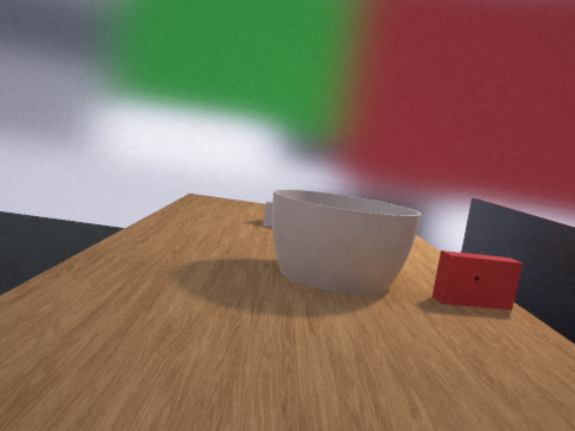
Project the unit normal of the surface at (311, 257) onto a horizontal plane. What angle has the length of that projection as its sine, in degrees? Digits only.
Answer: 74
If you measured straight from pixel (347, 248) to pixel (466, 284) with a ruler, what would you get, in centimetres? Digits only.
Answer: 20.0
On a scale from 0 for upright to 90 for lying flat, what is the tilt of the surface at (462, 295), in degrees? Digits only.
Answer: 0
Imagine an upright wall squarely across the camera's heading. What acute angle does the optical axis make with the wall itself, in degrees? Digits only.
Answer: 82
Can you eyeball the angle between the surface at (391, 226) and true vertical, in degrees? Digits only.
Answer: 3
